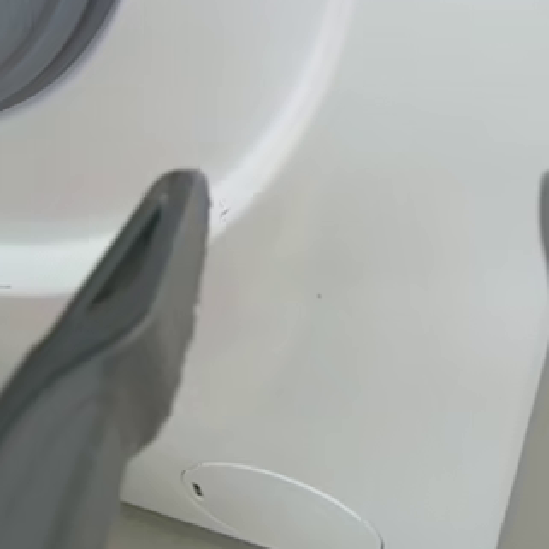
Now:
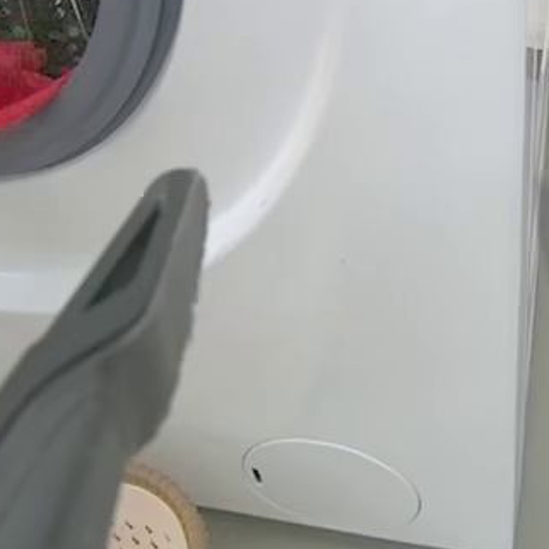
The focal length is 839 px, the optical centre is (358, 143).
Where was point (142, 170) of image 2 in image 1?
[80, 139]
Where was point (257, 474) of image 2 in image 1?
[198, 489]
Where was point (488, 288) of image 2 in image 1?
[505, 347]
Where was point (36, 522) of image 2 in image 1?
on the gripper
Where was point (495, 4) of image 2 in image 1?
out of view
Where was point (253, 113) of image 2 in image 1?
[225, 91]
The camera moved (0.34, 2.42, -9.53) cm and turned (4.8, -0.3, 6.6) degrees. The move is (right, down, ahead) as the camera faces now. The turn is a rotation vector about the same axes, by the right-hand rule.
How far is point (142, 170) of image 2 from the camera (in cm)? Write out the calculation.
In image 1: (80, 139)
Lens distortion: small
Without the rotation = (80, 139) rotated by (-4.8, 0.3, -6.6) degrees = (89, 241)
Disparity in y = 241 - 170 = 71 px
Pixels from centre = 241 - 143 = 98 px
Depth = (focal length * move down - pixels from centre * move ahead) / disparity = (839 * 2.42 - 98 * (-9.53)) / 71 = (2030.38 - (-933.94)) / 71 = 2964.32 / 71 = 41.8 cm
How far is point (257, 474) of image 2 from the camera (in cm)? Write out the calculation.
In image 1: (198, 489)
Lens distortion: small
Without the rotation = (198, 489) rotated by (-4.8, 0.3, -6.6) degrees = (243, 591)
Disparity in y = 591 - 474 = 117 px
Pixels from centre = 591 - 143 = 448 px
Depth = (focal length * move down - pixels from centre * move ahead) / disparity = (839 * 2.42 - 448 * (-9.53)) / 117 = (2030.38 - (-4269.44)) / 117 = 6299.82 / 117 = 53.8 cm
